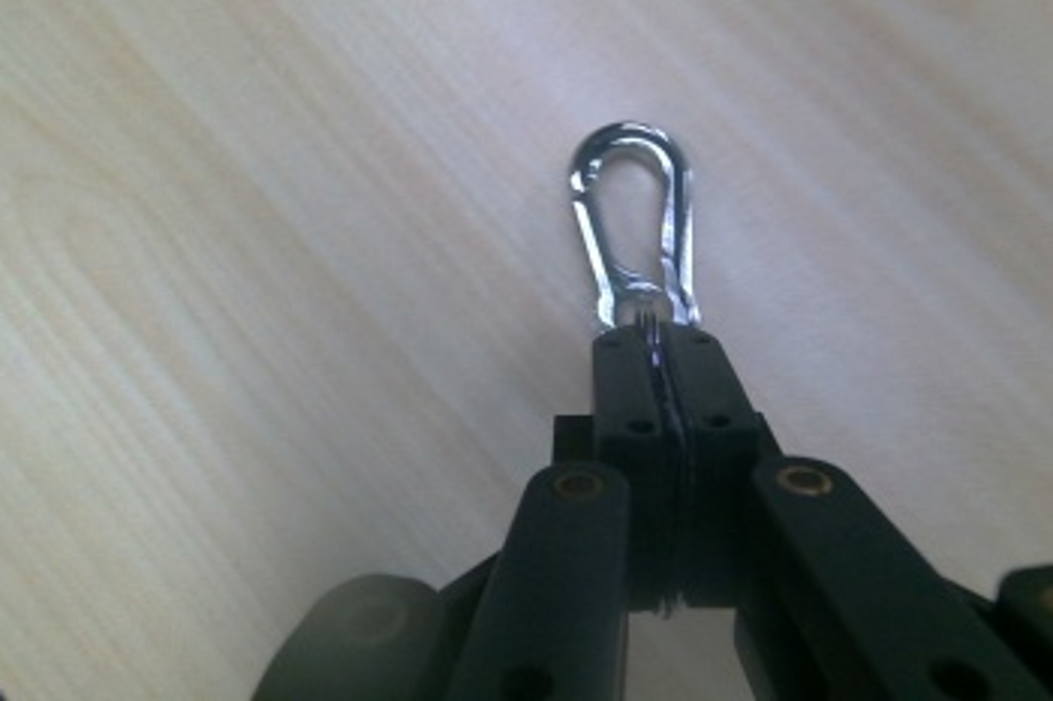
What's the real length of the silver carabiner clip, longest dimension? Answer: Roughly 4cm.
Quick one: depth of the silver carabiner clip? Answer: Roughly 13cm.
Find the true width of the silver carabiner clip. Answer: Something like 2cm.
